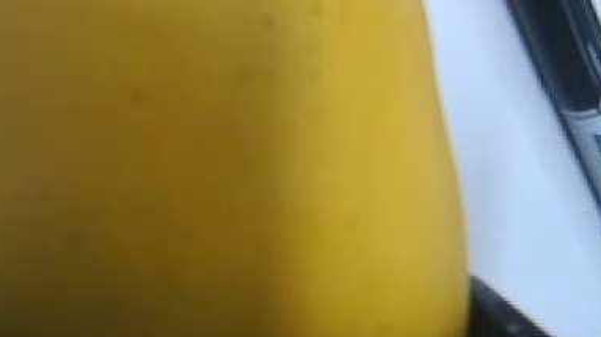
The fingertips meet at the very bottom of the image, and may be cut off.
<question>how far away is the mango at <157, 137> from the camera in this shot
Roughly is fine. Say it as you would aloud.</question>
<answer>seven centimetres</answer>
<question>Gripper-to-mango at <157, 137> alignment offset, please. Roughly is fine. Say it as you would aloud.</question>
<answer>left by one centimetre and up by five centimetres</answer>
